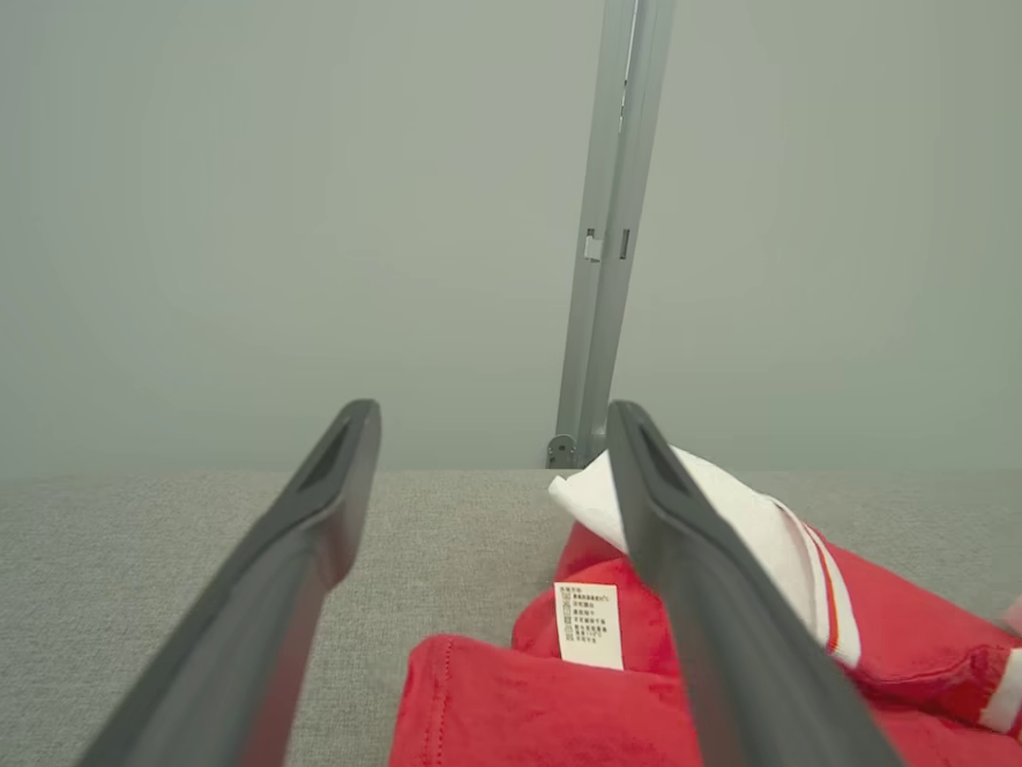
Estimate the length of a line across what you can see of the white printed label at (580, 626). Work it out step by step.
Physical size ≈ 2.4 cm
Edge pixels: (558, 628), (618, 623)
Apparent size = √((618 - 558)² + (628 - 623)²) = 60 px
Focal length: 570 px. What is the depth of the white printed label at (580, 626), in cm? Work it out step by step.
Distance from the camera = focal length × physical size / apparent size = 570 × 2.4 / 60 = 22.8 cm
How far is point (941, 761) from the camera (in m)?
0.19
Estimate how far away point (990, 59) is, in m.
0.61
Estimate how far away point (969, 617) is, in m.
0.24
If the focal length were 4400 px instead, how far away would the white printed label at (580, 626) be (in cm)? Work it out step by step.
Distance from the camera = focal length × physical size / apparent size = 4400 × 2.4 / 60 = 176.0 cm
